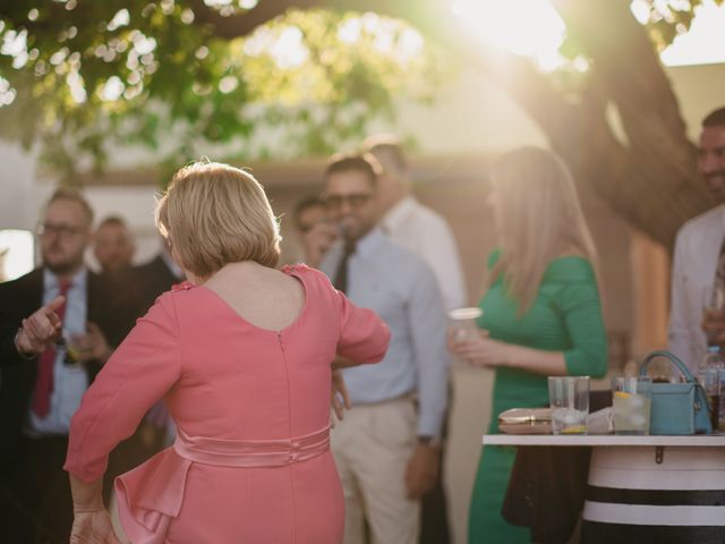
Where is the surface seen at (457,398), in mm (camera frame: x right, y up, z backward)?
(1376, -1837, -19219)

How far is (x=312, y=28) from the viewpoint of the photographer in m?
11.1

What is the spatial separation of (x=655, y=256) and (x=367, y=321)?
14047mm

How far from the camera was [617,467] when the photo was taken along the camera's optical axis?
423cm

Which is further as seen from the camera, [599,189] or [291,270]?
[599,189]

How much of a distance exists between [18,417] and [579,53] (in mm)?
3561

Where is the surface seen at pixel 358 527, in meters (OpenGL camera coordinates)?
(-0.02, -1.19, -6.14)

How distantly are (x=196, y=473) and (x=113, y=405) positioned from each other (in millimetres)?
288

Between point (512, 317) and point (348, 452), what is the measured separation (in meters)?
1.26

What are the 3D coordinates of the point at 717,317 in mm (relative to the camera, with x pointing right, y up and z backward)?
(1350, -174, -5023)

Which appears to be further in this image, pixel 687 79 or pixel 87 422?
pixel 687 79

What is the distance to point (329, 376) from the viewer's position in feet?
12.2

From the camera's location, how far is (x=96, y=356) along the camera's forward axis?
19.4 ft

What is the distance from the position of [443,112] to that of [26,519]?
1636 centimetres

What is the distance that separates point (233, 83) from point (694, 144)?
4.50 meters

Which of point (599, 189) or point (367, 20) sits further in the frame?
point (367, 20)

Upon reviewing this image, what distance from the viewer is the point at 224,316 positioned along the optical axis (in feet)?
11.5

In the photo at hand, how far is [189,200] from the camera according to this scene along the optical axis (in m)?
3.58

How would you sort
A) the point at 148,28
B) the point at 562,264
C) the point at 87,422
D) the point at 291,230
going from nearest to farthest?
1. the point at 87,422
2. the point at 562,264
3. the point at 148,28
4. the point at 291,230

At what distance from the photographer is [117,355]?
11.3 feet

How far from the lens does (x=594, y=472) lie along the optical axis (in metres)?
4.33

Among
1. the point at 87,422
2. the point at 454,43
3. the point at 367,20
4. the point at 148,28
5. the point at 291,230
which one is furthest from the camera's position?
the point at 291,230

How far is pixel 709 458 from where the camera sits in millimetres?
4156
